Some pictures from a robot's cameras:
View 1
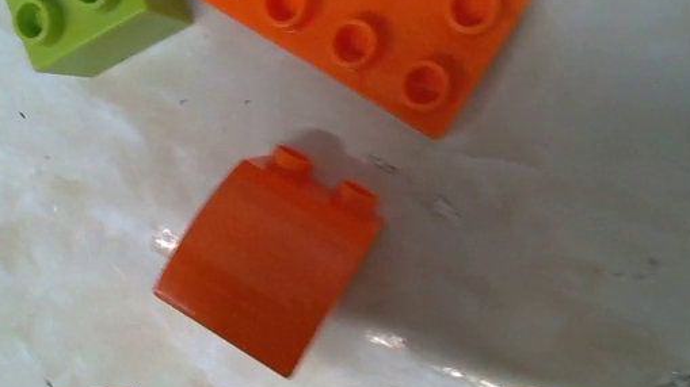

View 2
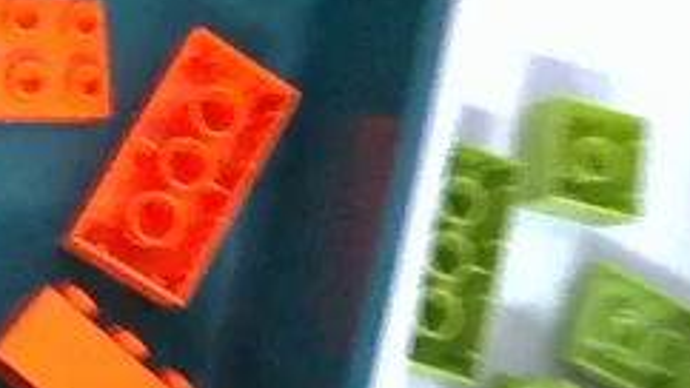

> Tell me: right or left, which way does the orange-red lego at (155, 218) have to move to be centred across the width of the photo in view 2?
Right
